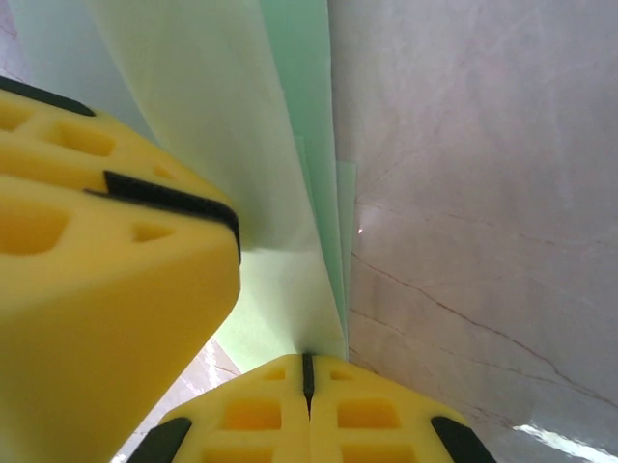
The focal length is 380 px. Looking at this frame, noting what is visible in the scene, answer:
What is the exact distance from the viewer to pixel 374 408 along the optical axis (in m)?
0.069

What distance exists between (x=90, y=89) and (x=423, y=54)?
0.085 meters

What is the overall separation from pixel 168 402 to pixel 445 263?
0.126m

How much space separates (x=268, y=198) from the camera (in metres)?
0.078

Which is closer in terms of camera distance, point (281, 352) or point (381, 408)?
point (381, 408)

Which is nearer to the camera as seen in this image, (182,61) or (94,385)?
(94,385)

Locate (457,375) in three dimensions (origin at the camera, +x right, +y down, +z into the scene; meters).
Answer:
(0.029, 0.027, 0.072)

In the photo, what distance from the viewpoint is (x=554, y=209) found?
5.3 centimetres

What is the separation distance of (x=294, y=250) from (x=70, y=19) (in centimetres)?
7.8

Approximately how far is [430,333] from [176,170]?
0.056 m

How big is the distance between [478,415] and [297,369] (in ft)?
0.120

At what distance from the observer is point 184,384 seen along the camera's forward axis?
132 millimetres

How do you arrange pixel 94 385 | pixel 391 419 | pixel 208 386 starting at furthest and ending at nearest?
pixel 208 386
pixel 391 419
pixel 94 385

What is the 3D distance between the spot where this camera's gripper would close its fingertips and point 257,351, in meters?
0.016

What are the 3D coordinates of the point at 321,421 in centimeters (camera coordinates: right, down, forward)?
(0.3, 3.1, 6.1)

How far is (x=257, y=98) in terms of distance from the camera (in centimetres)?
7.0

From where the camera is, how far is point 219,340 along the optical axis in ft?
0.350

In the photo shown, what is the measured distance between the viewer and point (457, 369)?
72 millimetres

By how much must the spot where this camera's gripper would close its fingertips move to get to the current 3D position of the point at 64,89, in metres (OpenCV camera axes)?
(-0.067, -0.074, 0.009)

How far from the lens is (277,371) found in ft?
0.264

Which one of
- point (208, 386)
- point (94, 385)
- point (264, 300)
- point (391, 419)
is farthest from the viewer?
point (208, 386)

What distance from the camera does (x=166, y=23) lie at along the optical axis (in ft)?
0.245

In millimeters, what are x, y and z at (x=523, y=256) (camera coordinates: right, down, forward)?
(34, 4, 58)

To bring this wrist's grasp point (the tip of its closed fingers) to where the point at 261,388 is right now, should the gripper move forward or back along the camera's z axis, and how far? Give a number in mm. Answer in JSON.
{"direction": "back", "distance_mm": 20}

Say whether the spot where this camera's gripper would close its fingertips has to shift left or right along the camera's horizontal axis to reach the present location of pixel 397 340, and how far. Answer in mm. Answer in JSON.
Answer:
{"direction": "right", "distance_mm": 17}

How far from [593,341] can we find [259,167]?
0.064 m
